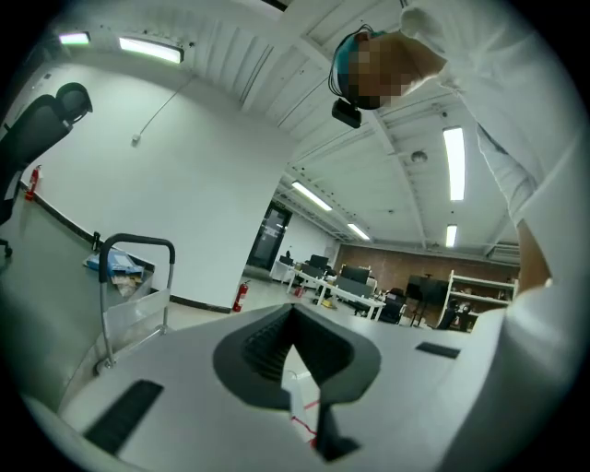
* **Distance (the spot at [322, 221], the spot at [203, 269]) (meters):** 3.89
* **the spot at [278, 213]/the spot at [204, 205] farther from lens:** spot at [278, 213]
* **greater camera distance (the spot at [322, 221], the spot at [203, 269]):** spot at [322, 221]
